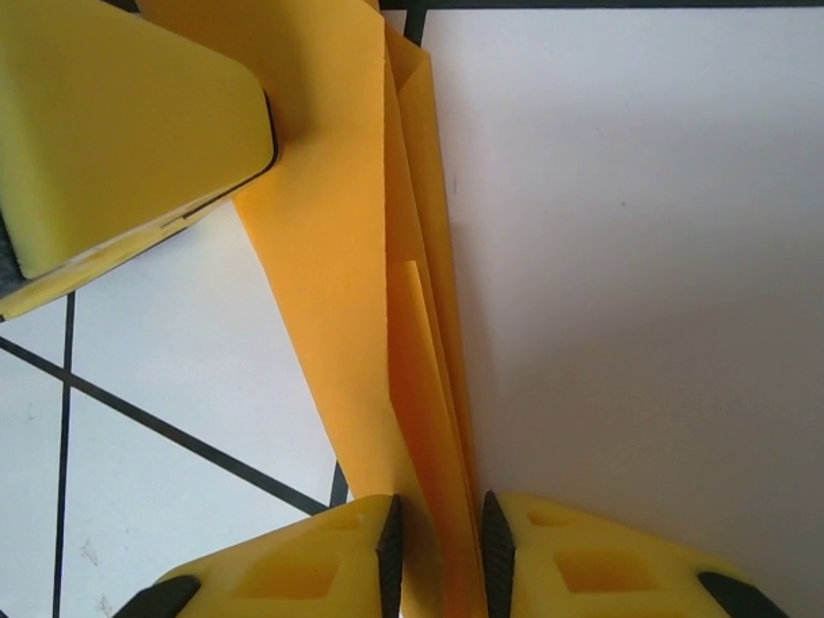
* **hand move to the orange-yellow paper at [347, 221]:** Left by 2 centimeters / up by 5 centimeters / forward by 2 centimeters
